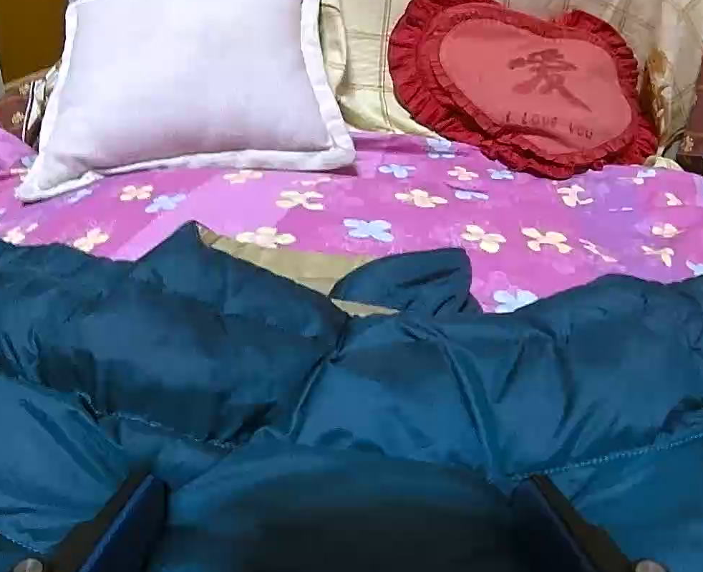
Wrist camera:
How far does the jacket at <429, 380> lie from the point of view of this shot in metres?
0.130 meters
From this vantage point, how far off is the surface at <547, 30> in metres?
0.585 meters
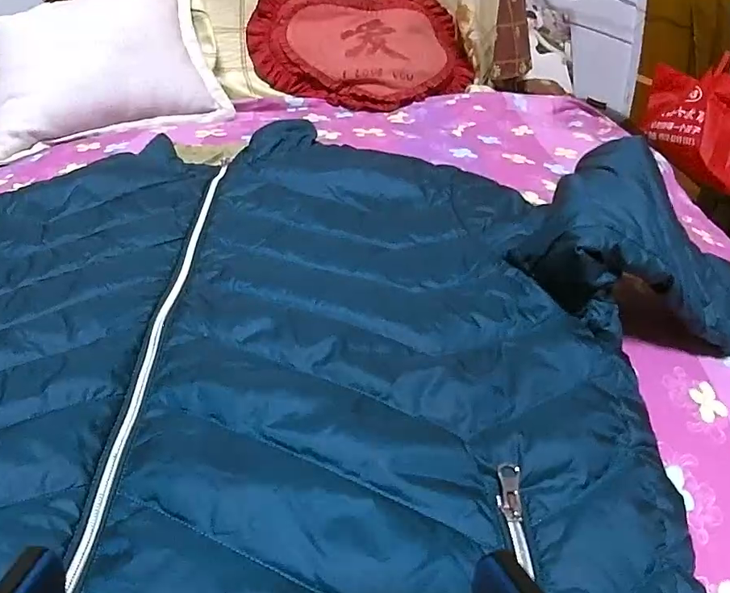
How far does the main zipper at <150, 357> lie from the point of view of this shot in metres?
0.244 meters
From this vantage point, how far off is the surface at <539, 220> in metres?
0.370 meters
